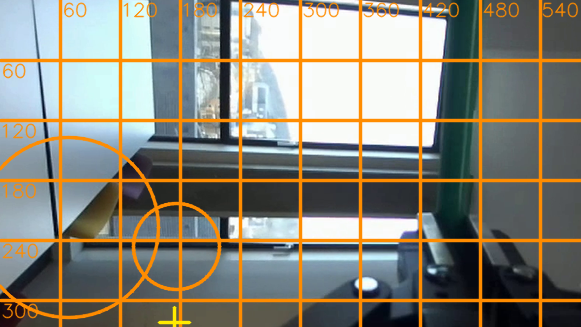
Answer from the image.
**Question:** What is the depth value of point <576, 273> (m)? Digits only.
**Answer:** 1.6

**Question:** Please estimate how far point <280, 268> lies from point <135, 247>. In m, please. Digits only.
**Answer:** 1.2

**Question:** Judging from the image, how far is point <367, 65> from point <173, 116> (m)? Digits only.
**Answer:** 1.5

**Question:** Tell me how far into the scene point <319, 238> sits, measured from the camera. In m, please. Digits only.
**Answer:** 4.2

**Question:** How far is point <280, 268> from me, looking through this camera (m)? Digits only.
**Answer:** 3.8

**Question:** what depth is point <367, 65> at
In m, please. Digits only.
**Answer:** 3.7

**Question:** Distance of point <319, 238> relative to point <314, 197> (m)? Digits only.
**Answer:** 0.7

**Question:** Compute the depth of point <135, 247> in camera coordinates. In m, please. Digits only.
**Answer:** 4.1

